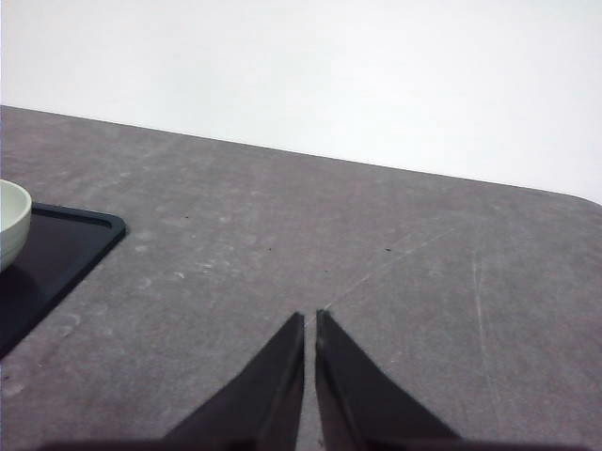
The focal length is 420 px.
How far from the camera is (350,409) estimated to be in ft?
0.247

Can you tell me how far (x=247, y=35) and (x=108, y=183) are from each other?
31.8 cm

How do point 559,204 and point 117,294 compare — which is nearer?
point 117,294

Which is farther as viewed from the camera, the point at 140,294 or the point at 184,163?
the point at 184,163

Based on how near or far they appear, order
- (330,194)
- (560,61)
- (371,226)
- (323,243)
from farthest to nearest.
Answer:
(560,61)
(330,194)
(371,226)
(323,243)

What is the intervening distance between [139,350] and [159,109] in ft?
1.737

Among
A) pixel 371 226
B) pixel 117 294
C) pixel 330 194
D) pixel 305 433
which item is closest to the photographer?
pixel 305 433

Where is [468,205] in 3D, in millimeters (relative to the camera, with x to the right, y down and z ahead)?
(236, -28, 629)

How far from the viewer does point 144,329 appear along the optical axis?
31.4 cm

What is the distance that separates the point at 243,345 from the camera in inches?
12.33

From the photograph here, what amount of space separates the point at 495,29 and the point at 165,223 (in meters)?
0.538

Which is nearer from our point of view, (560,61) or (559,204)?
(560,61)

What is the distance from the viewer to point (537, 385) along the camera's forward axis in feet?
1.044

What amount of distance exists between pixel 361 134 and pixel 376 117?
0.120 feet

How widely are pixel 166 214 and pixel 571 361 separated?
0.411 m

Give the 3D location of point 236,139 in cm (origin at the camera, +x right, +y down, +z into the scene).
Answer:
(-12.5, -14.6, 73.4)

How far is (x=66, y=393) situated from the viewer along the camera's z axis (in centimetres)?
25.8

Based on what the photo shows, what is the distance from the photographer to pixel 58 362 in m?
0.277

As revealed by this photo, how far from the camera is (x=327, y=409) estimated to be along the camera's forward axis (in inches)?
3.83

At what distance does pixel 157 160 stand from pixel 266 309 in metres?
0.357

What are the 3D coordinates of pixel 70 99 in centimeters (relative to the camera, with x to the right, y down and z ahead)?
(-40.6, -21.3, 72.7)

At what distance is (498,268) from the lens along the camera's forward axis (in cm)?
47.1

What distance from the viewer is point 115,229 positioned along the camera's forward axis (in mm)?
415
